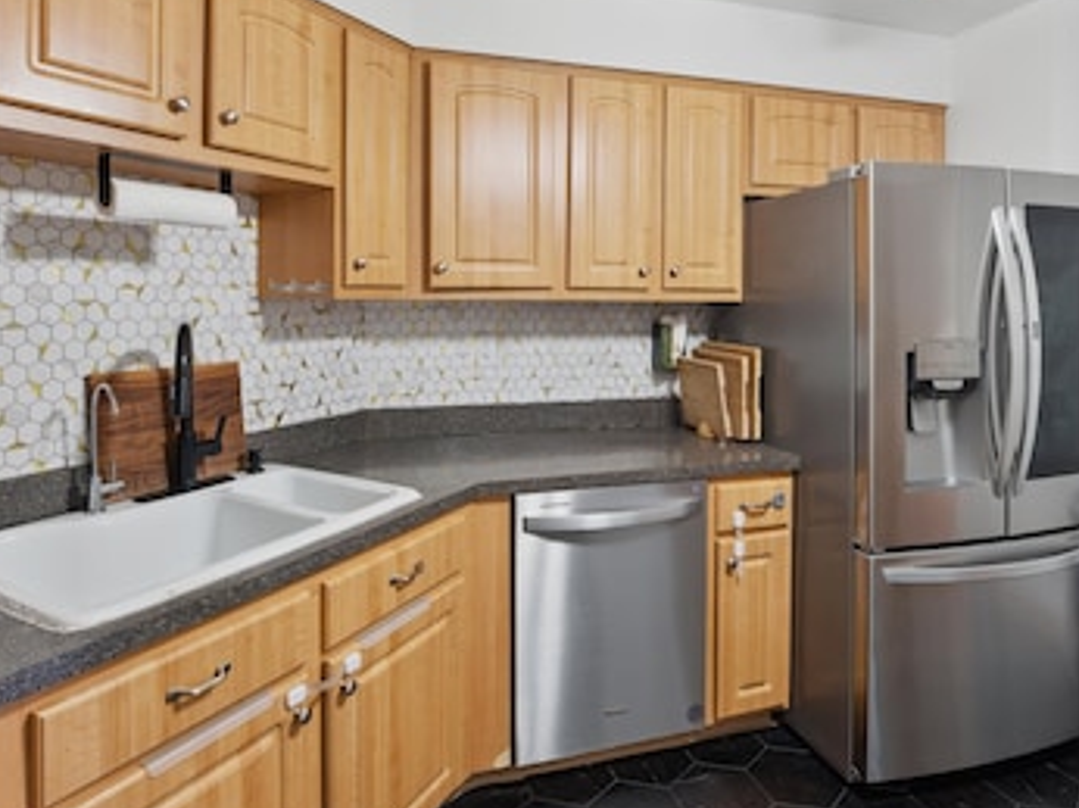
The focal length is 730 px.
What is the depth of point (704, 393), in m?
2.559
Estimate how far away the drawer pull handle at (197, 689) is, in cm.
116.3
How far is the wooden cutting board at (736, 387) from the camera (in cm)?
243.6
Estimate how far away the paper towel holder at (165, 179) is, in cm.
148.1
